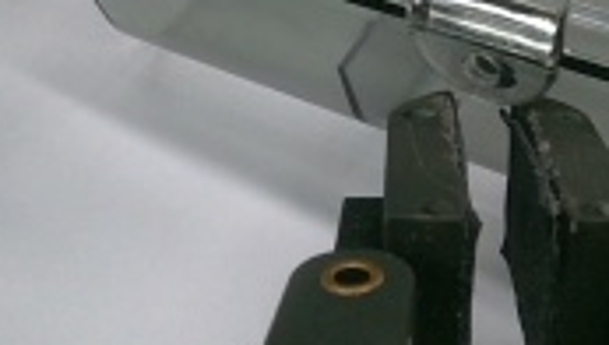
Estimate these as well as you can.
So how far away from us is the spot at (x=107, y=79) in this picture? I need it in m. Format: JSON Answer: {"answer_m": 0.175}
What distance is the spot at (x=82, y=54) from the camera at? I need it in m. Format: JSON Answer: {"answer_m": 0.181}
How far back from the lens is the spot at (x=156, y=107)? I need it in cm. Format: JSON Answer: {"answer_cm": 16.6}
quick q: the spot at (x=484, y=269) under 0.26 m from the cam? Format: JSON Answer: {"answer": true}
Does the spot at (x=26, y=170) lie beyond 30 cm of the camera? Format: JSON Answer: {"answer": false}
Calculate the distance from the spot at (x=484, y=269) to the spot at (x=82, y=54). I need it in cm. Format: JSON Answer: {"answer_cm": 10.5}
